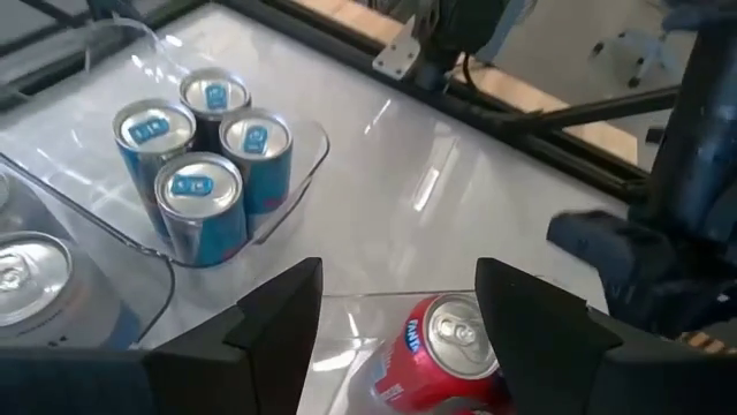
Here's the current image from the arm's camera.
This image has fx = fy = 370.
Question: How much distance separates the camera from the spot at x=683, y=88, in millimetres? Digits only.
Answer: 215

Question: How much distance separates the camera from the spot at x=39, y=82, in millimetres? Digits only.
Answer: 409

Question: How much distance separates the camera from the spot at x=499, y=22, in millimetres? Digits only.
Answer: 452

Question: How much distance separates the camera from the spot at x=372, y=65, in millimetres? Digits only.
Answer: 551

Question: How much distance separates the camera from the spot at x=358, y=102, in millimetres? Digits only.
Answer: 530

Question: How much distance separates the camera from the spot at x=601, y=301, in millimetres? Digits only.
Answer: 443

